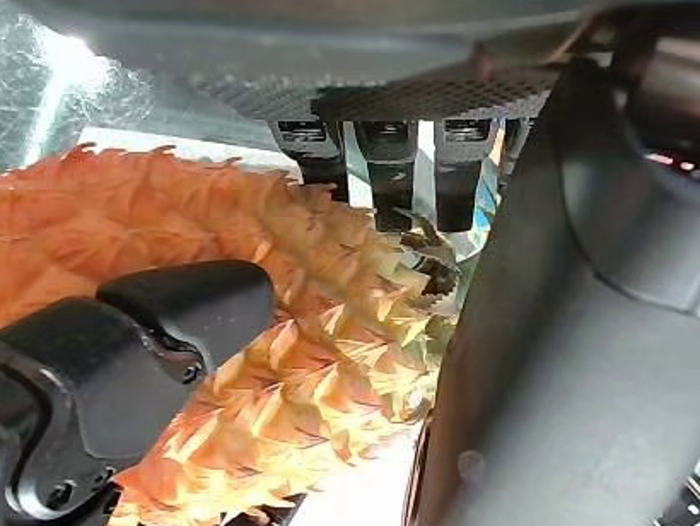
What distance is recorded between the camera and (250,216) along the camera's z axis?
12.9cm

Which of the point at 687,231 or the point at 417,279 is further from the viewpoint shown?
the point at 417,279

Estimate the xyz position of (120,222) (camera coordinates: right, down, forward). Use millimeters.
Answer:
(-47, -8, 117)

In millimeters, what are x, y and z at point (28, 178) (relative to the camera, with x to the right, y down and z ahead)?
(-67, -18, 122)

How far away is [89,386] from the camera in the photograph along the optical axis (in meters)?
0.078

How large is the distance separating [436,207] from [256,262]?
0.211 feet

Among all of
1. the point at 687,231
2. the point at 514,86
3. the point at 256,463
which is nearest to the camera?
the point at 687,231

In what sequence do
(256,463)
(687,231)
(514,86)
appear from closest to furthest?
(687,231)
(514,86)
(256,463)

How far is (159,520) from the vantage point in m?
0.130

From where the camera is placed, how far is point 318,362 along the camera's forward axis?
123mm

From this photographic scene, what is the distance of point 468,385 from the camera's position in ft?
0.228

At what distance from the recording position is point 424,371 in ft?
0.444

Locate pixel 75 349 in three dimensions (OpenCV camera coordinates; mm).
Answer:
(-37, 12, 79)

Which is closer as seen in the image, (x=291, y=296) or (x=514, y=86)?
(x=514, y=86)

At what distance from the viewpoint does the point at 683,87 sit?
49 mm

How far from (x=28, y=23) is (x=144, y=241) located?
209 millimetres

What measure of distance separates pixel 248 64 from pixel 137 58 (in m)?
0.013

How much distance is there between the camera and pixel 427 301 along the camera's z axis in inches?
5.68

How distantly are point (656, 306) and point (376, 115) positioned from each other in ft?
0.211

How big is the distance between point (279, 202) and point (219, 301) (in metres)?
0.040

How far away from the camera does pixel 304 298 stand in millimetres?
125

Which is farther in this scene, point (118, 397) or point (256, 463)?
point (256, 463)

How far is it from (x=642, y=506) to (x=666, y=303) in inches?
1.37
